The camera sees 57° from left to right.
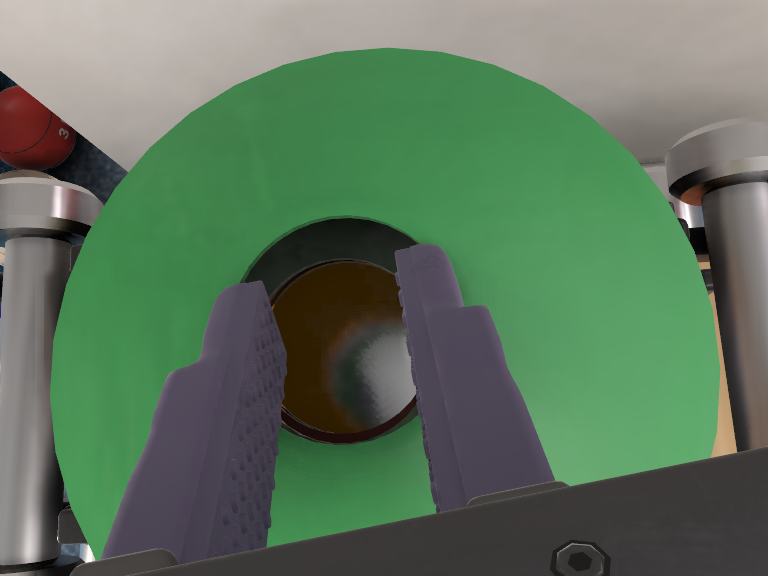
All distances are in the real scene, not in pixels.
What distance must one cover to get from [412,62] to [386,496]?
126 mm

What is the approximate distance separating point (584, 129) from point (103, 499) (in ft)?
0.54

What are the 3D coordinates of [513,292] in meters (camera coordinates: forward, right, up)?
(0.151, 0.028, -0.001)

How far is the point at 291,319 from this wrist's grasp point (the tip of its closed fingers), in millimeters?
103

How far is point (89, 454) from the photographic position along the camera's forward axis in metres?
0.19

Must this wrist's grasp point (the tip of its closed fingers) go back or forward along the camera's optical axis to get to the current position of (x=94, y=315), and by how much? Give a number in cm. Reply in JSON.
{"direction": "forward", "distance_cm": 3.9}

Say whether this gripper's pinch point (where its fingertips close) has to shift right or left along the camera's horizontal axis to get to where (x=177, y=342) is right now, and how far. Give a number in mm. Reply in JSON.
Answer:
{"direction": "left", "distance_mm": 36}

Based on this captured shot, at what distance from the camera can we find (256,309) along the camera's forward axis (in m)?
0.14

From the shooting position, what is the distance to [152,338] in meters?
0.17

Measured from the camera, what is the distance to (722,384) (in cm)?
73.6

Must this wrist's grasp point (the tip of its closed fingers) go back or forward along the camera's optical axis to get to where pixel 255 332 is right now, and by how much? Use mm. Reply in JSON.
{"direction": "back", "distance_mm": 20}

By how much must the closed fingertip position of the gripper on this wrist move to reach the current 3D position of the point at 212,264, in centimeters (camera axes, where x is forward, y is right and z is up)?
(0.3, -2.8, 0.9)

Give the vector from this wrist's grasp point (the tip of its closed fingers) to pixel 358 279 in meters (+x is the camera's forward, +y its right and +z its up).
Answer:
(0.100, 0.001, 0.007)

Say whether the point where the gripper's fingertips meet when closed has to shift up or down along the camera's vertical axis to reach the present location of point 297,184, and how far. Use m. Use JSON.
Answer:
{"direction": "up", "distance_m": 0.027}

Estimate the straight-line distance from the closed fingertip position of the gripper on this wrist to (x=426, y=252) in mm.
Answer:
24

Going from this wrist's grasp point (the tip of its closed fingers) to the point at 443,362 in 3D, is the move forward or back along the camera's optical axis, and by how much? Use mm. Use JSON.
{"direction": "back", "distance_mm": 45}

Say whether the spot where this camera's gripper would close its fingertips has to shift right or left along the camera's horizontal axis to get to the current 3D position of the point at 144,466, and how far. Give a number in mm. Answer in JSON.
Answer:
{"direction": "left", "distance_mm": 24}

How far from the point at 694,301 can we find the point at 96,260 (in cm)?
16.5

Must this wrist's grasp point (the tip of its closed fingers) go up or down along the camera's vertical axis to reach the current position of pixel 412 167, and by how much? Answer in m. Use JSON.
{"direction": "up", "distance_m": 0.031}

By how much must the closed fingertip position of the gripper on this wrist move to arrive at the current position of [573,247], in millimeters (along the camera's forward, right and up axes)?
(14, 55, 13)
